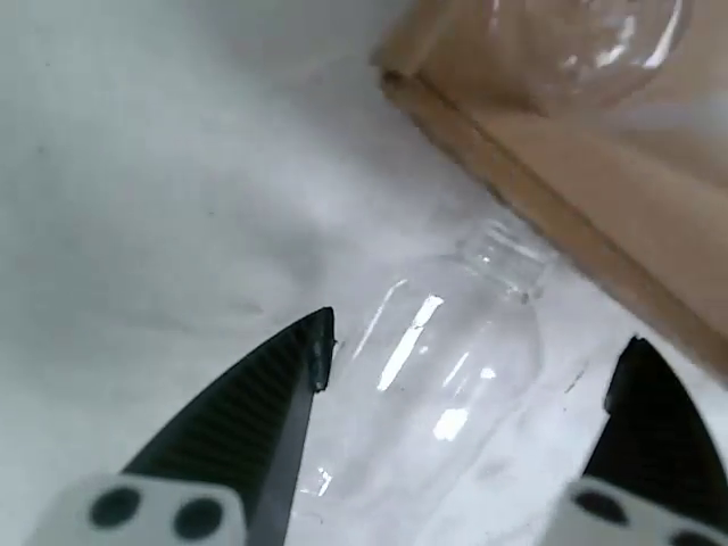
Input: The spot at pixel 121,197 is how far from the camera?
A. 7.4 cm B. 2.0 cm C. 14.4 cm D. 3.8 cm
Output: C
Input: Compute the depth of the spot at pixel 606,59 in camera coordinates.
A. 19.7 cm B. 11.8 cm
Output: B
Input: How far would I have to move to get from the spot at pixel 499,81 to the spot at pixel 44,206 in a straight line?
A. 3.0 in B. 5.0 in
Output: B
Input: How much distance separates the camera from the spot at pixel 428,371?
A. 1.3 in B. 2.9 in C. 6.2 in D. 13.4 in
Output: C
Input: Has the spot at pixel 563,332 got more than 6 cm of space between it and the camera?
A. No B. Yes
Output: B
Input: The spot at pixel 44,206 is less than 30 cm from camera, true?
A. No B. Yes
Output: B
